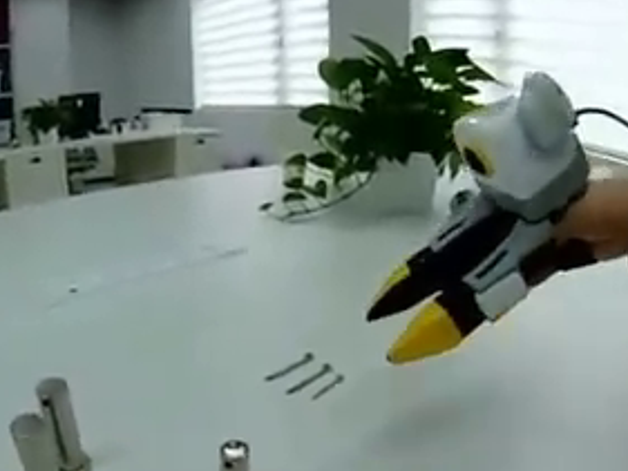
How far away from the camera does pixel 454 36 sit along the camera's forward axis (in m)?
2.45

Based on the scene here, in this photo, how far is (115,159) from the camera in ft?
12.97

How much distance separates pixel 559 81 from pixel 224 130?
2770 mm

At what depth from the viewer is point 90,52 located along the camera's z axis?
476.3 cm

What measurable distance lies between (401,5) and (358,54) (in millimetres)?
448

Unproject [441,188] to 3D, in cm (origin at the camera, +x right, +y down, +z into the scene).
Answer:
(35.6, -13.5, 128.0)

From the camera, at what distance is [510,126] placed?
0.26m

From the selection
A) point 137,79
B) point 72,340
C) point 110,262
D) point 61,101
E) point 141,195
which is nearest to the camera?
point 72,340

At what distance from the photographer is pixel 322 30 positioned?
3.15 m

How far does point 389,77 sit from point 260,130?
2.89 m

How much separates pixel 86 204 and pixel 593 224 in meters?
0.98

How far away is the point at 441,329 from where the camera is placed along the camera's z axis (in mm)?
289

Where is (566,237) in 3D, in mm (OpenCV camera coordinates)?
(162, -4, 270)

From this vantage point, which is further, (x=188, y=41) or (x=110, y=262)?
(x=188, y=41)

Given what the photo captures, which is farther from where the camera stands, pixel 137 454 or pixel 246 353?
pixel 246 353

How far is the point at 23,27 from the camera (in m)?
4.15

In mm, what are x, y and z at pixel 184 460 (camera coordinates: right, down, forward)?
(-77, 140, 262)

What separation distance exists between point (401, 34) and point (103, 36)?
3.85 metres

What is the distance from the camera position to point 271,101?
363.2 centimetres

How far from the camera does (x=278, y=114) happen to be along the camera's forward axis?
3.52m

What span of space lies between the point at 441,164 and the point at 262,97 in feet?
10.08

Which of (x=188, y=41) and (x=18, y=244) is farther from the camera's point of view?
(x=188, y=41)

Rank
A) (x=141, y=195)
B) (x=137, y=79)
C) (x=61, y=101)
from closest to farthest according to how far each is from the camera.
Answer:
(x=141, y=195) → (x=61, y=101) → (x=137, y=79)
